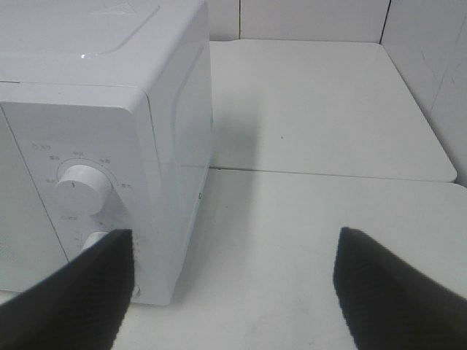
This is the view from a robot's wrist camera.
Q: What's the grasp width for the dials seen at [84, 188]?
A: ~36 mm.
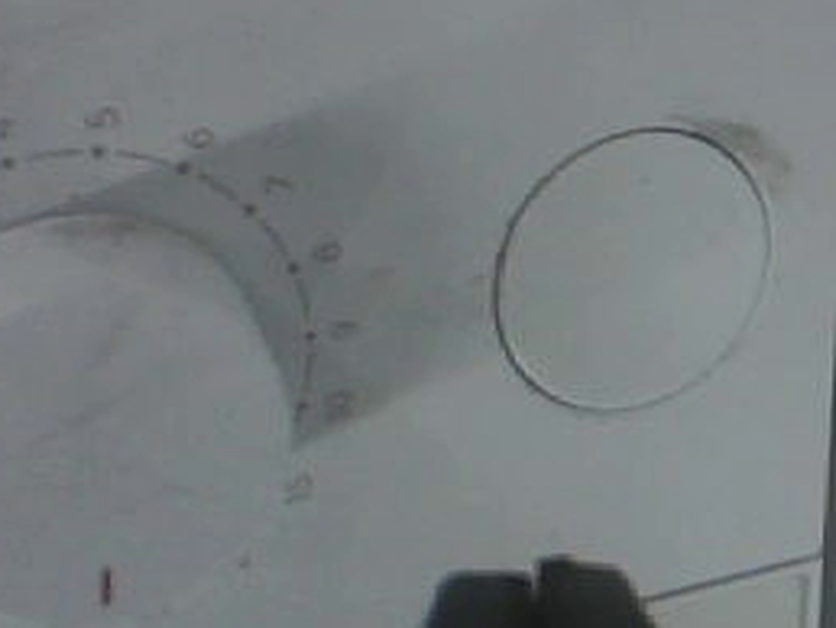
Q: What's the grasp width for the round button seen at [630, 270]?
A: ~34 mm.
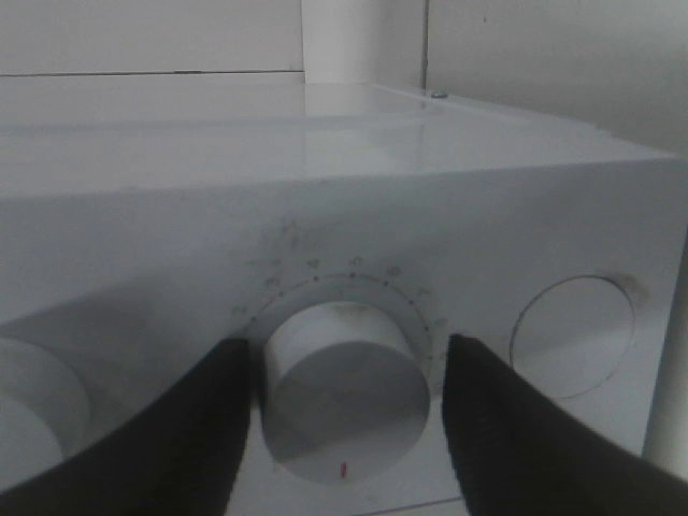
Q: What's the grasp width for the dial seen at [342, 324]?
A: ~35 mm.
